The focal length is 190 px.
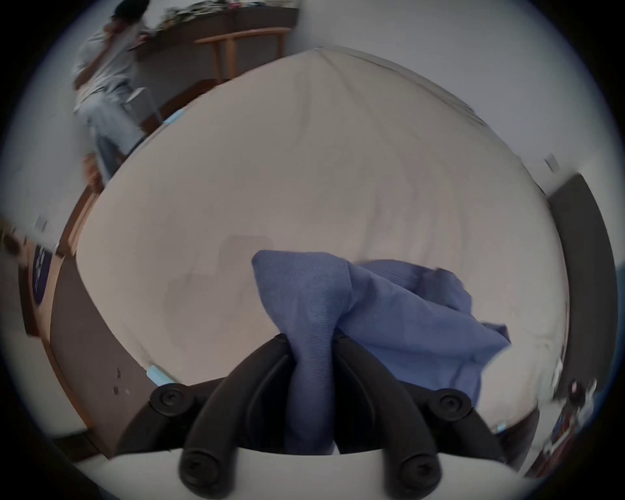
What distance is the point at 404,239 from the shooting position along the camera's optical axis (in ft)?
0.739

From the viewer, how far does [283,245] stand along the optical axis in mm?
205

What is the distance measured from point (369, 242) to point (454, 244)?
0.155m

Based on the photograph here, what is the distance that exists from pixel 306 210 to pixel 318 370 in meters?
0.181

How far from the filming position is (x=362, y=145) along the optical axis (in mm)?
278

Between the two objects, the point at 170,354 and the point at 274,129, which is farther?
the point at 274,129

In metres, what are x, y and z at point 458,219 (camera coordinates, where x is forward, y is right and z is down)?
(0.254, 0.252, -0.053)

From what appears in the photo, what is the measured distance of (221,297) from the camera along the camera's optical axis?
206 mm

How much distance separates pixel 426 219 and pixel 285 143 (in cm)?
24.5

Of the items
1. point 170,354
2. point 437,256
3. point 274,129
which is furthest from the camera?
point 274,129

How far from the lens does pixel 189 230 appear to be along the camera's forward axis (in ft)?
0.688

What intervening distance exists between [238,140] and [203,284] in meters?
0.231

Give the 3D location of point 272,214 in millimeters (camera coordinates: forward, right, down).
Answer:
(217, -48, -43)

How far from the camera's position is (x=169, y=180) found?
0.219 m

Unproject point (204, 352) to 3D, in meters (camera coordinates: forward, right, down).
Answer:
(0.178, -0.131, 0.123)

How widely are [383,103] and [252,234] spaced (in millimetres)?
472

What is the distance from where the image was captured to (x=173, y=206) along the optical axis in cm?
21.0

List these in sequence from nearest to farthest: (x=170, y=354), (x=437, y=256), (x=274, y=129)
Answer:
1. (x=170, y=354)
2. (x=437, y=256)
3. (x=274, y=129)

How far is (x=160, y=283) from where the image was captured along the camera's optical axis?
191 mm

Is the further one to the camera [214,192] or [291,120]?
[291,120]

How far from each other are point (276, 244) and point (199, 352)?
0.543 ft

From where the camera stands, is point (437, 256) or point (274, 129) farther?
point (274, 129)

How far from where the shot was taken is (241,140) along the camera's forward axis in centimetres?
25.4
